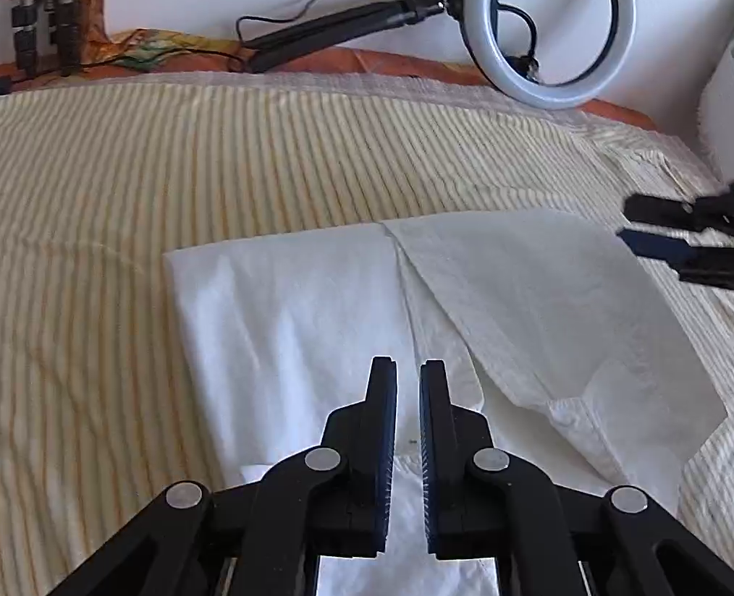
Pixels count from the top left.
**Quick one: the surface at (352, 189) or the surface at (210, 337), which is farther out from the camera? Answer in JSON.**
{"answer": "surface at (352, 189)"}

**Where along the depth axis is the surface at (206, 497), counting from the camera, in mm? No need to be exact. Answer in JSON.**
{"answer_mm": 69}

**From the camera's point of view, is the surface at (445, 484) more than 43 millimetres away? Answer in JSON.**
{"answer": true}

**Need the closer of the surface at (586, 362) and the surface at (563, 220) to the camera. Answer in JSON.**
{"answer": "surface at (586, 362)"}

**Guess how far the surface at (95, 235) is from the lens. Give it in mm. No need to be exact. Answer in JSON.**
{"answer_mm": 219}

